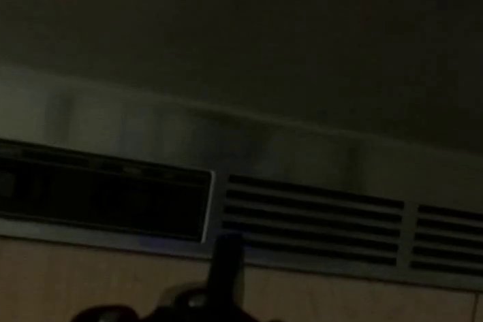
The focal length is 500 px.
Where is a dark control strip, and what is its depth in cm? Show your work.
Location: (53, 188)
Edges: (19, 219), (31, 144)
Apparent size = √((31 - 19)² + (219 - 144)²) = 76 px
Physical size ≈ 2.9 cm
Depth = focal length × physical size / apparent size = 500 × 2.9 / 76 = 19.1 cm
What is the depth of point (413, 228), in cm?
23.0
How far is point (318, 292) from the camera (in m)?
0.225
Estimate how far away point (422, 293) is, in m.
0.236
